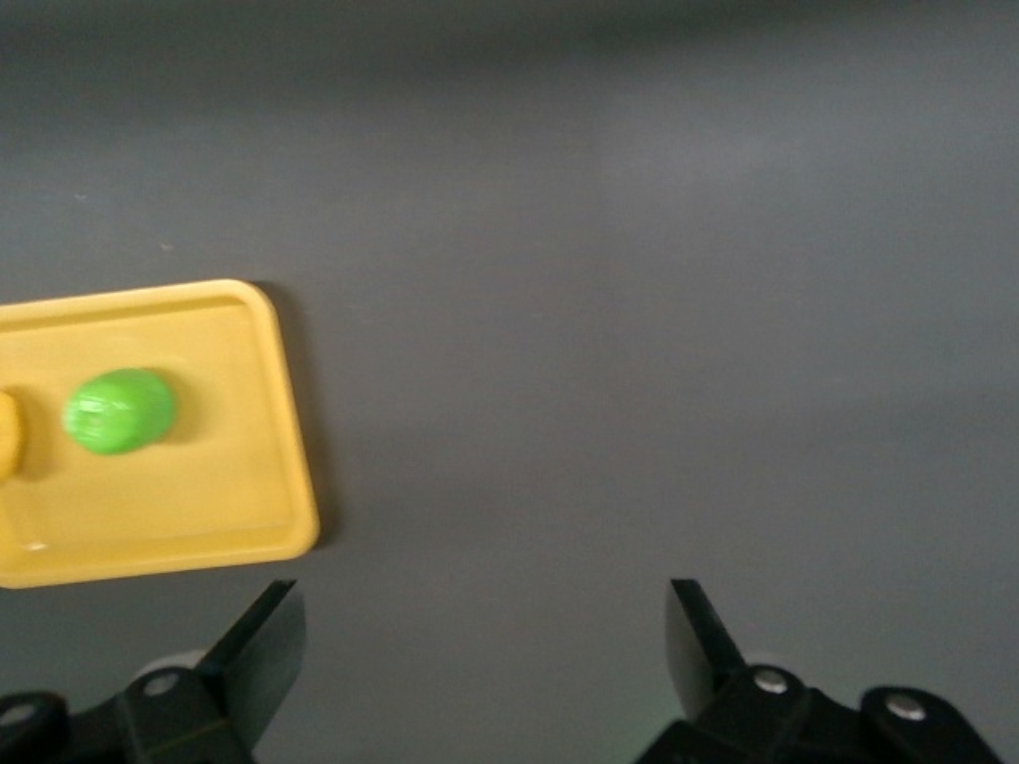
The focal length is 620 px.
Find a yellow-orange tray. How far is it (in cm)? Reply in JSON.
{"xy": [217, 494], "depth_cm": 59.0}
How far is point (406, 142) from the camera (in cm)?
52.4
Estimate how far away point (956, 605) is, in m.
0.633
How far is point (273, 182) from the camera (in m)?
0.529
